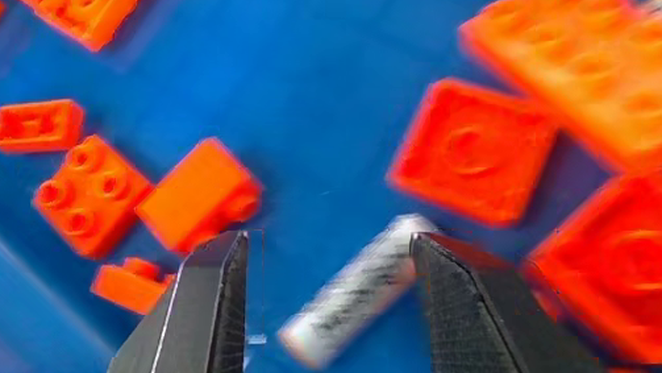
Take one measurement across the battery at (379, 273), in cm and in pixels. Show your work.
True span ≈ 5.1 cm
Opposite edges: (292, 356), (432, 224)
Apparent span = √((432 − 292)² + (356 − 224)²) = 192 px
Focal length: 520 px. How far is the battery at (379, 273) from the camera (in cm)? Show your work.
Depth = focal length × true span ÷ apparent span = 520 × 5.1 ÷ 192 = 13.8 cm
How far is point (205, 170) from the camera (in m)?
0.155
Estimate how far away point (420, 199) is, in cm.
14.1
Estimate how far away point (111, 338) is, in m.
0.162
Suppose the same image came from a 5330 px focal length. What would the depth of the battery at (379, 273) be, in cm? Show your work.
Depth = focal length × true span ÷ apparent span = 5330 × 5.1 ÷ 192 = 141.6 cm
